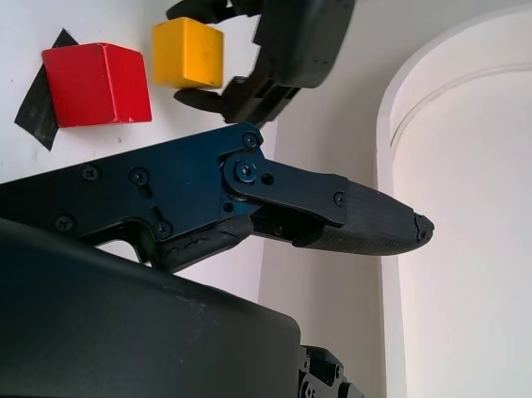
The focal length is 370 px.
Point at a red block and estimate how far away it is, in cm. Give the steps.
Location: (97, 80)
Endpoints: (51, 90), (146, 79)
Apparent size = √((146 - 51)² + (90 - 79)²) = 96 px
Real size ≈ 6.4 cm
Depth = focal length × real size / apparent size = 370 × 6.4 / 96 = 24.7 cm
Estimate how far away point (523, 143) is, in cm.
66.8
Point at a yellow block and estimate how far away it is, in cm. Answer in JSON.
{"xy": [183, 65], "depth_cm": 34.2}
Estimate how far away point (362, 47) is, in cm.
84.6
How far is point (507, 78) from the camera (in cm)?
72.4
